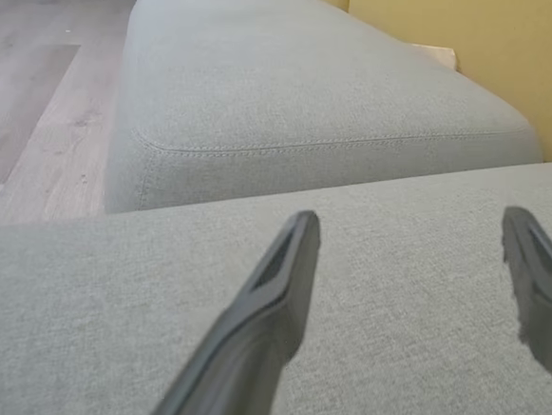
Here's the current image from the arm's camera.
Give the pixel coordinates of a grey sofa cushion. column 408, row 391
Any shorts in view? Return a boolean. false
